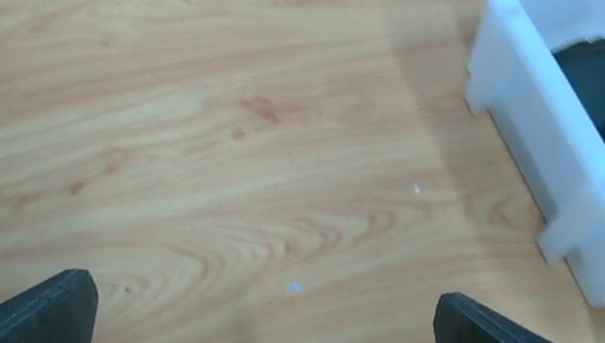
(1) In three-dimensional space, how far apart are pixel column 344, row 314 and pixel column 510, row 59?
Solution: 14.3 cm
(2) Tell me which of pixel column 363, row 5 and pixel column 344, row 314 sits nearer to the lens.
Solution: pixel column 344, row 314
(3) Is pixel column 30, row 147 farther from the camera than pixel column 510, row 59, or is it the other way around?
Solution: pixel column 30, row 147
(4) What depth does the camera see pixel column 20, row 237 at?
Solution: 32.9 cm
(5) Which lies at a shorter distance from the camera: pixel column 332, row 130 or pixel column 555, row 232?
Solution: pixel column 555, row 232
(6) How far apart, point to point, are pixel column 332, row 130 and pixel column 30, row 147?
Solution: 17.5 cm
